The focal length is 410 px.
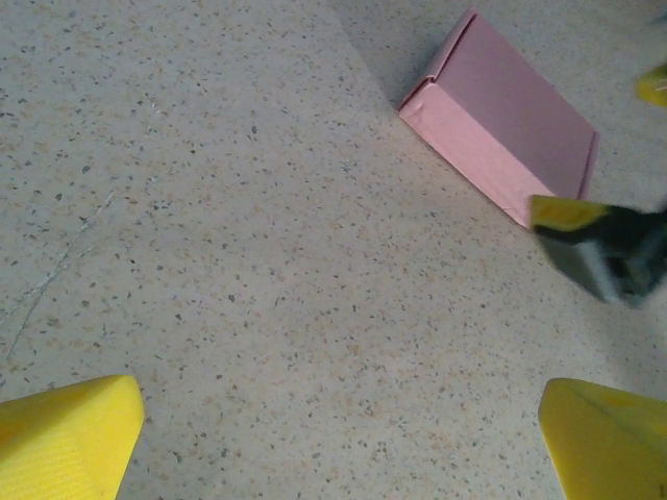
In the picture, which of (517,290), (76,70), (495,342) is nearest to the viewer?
(76,70)

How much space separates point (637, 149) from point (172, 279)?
1.684 feet

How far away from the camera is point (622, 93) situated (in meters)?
0.482

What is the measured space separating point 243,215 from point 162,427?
0.376ft

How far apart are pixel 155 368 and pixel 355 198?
0.506ft

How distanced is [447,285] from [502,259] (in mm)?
63

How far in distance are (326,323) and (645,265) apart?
0.156 meters

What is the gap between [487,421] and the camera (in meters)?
0.262

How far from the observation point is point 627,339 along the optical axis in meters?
0.350

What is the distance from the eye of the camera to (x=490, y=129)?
28.1cm

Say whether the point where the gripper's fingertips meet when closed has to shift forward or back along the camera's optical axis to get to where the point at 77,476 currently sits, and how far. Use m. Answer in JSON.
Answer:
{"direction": "back", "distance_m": 0.019}

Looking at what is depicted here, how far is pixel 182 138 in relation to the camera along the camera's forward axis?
228mm

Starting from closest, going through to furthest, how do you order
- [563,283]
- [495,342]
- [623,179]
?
1. [495,342]
2. [563,283]
3. [623,179]

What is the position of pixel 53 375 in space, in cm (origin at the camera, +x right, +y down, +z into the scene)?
(-12.0, 5.4, 17.2)

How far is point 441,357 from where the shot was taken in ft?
0.855

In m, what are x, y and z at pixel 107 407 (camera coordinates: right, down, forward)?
(-0.046, 0.033, 0.083)

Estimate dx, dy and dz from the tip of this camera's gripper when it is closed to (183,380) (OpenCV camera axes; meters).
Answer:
(-0.073, 0.029, 0.101)

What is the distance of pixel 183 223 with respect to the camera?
21.5cm

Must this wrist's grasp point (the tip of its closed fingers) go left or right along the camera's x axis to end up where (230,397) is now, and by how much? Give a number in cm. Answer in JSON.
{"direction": "left", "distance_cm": 5.2}

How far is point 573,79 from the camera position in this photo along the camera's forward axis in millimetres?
439

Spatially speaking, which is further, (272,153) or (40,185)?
(272,153)

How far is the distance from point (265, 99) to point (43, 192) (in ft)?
0.444

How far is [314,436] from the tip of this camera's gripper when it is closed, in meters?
0.136

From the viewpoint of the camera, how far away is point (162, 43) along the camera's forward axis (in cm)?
24.0

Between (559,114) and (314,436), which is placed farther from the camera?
(559,114)

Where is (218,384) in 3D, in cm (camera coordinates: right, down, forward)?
(-5.7, 6.7, 20.0)
